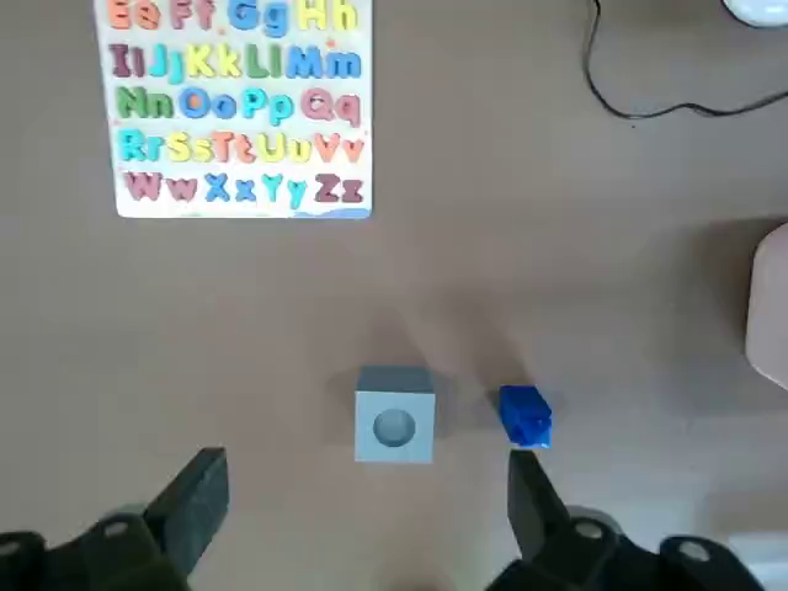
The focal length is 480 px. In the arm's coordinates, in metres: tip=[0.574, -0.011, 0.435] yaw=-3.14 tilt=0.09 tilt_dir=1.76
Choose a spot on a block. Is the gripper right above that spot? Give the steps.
Block: at (395, 397)
Where the gripper would land: (389, 268)
Error right in the picture ≈ 0.008 m
Error up in the picture ≈ -0.137 m
Picture right, in the arm's axes = (cos(yaw), sin(yaw)) = (cos(-3.14), sin(-3.14)) = (-1.000, -0.002)
Picture up, in the arm's axes = (-sin(yaw), cos(yaw)) = (0.002, -1.000)
Move = error right · picture right + error up · picture up = 0.008 · (-1.000, -0.002) + (-0.137) · (0.002, -1.000) = (-0.008, 0.137) m
New position = tip + move = (0.574, -0.011) + (-0.008, 0.137) = (0.566, 0.126) m
Length of the move = √((-0.008)² + 0.137²) = 0.137 m
Lined up (within 0.02 m)? 0.137 ≥ 0.02, so no
